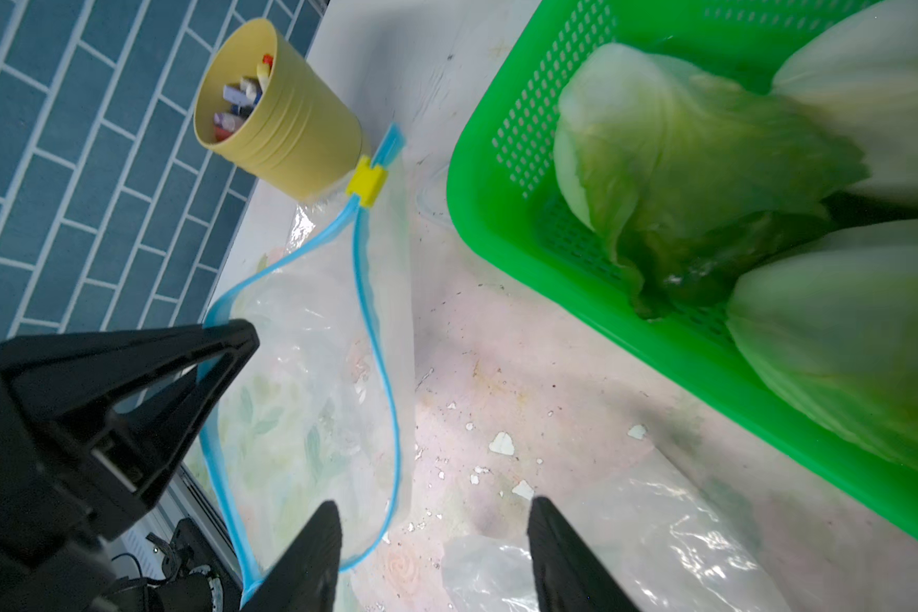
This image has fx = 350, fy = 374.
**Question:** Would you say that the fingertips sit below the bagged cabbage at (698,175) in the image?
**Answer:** Yes.

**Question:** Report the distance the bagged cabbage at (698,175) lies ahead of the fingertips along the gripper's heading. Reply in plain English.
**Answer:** To be level with the bagged cabbage at (698,175), the gripper must still advance 12 centimeters.

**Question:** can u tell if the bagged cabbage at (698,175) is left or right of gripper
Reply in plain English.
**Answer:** Relative to the end effector, the bagged cabbage at (698,175) falls on the right.

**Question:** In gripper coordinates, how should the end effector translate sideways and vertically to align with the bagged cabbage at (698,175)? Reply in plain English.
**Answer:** To line the gripper up with the bagged cabbage at (698,175) in its own frame, it should move 13 centimeters to the right and 7 centimeters up.

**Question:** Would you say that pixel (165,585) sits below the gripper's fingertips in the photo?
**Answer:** Yes.

